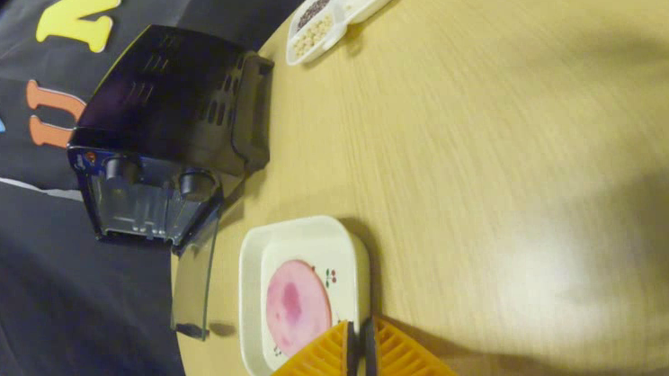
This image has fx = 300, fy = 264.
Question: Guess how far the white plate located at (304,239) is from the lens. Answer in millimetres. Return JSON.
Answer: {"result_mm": 197}

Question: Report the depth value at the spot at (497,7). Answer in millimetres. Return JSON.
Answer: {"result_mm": 118}

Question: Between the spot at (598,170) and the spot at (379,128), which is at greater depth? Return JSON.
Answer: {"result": "spot at (379,128)"}

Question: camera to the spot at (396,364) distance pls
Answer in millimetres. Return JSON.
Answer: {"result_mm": 89}

